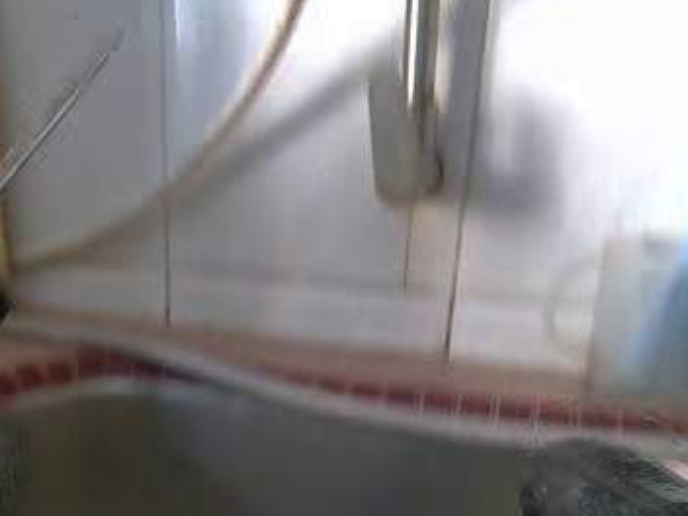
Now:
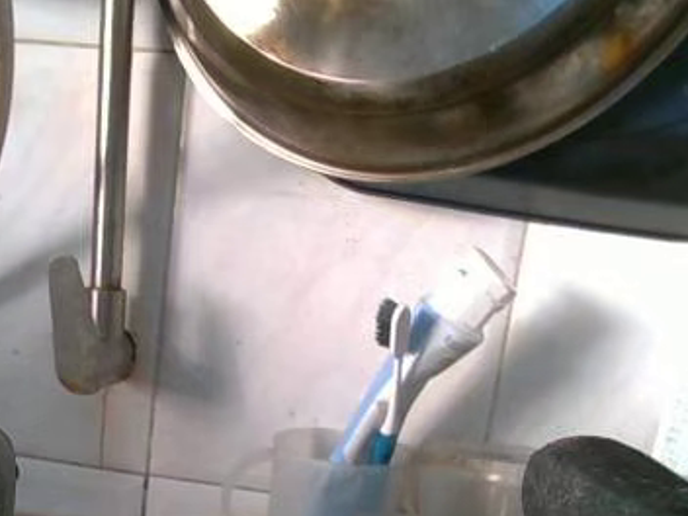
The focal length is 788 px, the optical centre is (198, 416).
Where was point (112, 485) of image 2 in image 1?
[416, 307]
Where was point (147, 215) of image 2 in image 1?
[460, 19]
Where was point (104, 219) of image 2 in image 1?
[417, 25]
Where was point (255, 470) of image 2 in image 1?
[573, 282]
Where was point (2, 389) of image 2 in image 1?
[306, 220]
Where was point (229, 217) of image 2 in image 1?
[552, 5]
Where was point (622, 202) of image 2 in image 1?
out of view
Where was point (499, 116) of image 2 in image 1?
out of view
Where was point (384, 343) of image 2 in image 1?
out of view
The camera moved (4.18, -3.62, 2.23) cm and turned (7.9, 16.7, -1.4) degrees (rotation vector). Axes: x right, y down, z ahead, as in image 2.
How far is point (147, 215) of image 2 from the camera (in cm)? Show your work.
Same point in image 1: (460, 19)
Lens distortion: small
Without the rotation = (460, 19) rotated by (-7.9, -16.7, 1.4) degrees = (221, 167)
Disparity in x = 221 − 147 = 74 px
Pixels from centre = 221 − 198 = 23 px
Depth = (focal length × move right − pixels from centre × move ahead) ÷ disparity = (788 × 4.18 − 23 × 2.23) ÷ 74 = (3293.84 − 51.29) ÷ 74 = 3242.55 ÷ 74 = 43.8 cm
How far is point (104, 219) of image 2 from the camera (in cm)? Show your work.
Same point in image 1: (417, 25)
Lens distortion: small
Without the rotation = (417, 25) rotated by (-7.9, -16.7, 1.4) degrees = (184, 167)
Disparity in x = 184 − 104 = 80 px
Pixels from centre = 184 − 198 = -14 px
Depth = (focal length × move right − pixels from centre × move ahead) ÷ disparity = (788 × 4.18 − (-14) × 2.23) ÷ 80 = (3293.84 − (-31.22)) ÷ 80 = 3325.06 ÷ 80 = 41.6 cm
